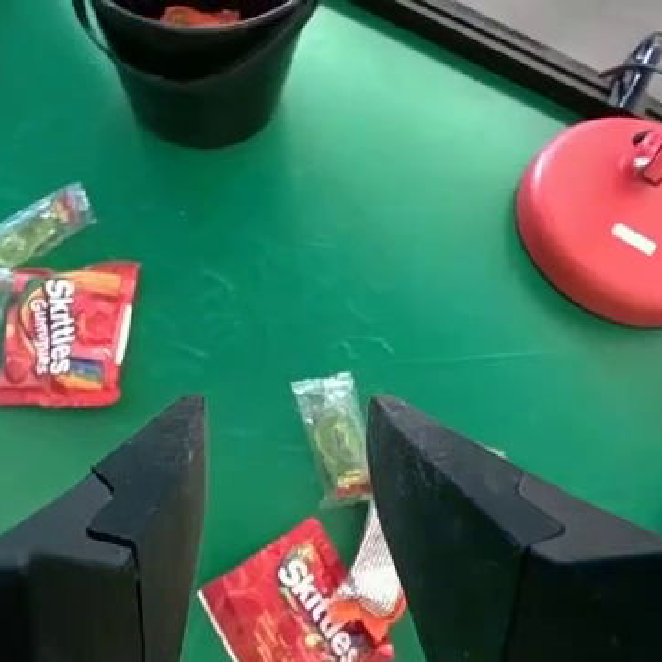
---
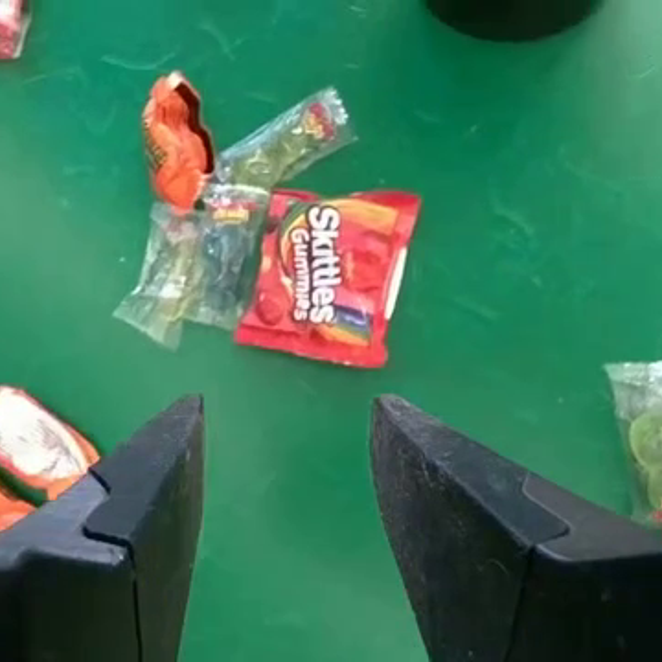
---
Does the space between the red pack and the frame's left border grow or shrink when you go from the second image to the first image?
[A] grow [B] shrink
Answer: [B] shrink
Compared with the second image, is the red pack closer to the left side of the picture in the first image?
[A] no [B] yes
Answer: [B] yes
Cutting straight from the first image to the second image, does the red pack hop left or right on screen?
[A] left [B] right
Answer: [B] right
